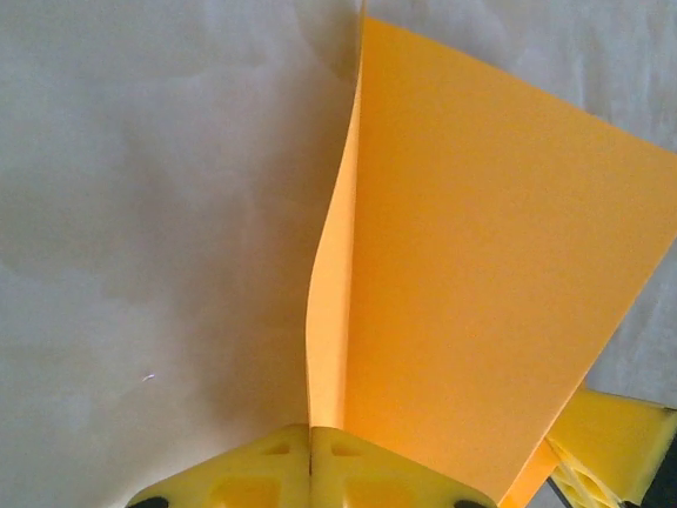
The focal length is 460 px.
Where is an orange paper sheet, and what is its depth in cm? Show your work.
Position in the image: (501, 224)
Opposite edges: (329, 214), (612, 332)
Apparent size = √((612 − 329)² + (332 − 214)²) = 307 px
True size ≈ 7.1 cm
Distance from the camera = focal length × true size / apparent size = 460 × 7.1 / 307 = 10.6 cm
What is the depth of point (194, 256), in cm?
9.2
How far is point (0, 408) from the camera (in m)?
0.074
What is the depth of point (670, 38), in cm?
25.4
